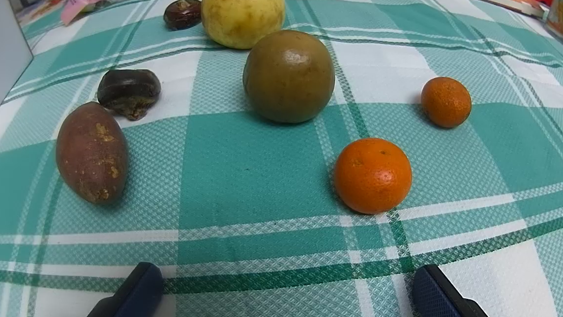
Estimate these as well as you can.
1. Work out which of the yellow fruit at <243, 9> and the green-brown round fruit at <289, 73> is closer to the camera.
I'd say the green-brown round fruit.
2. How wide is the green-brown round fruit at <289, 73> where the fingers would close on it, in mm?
I'd estimate 45 millimeters.
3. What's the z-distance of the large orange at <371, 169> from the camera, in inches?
4.5 inches.
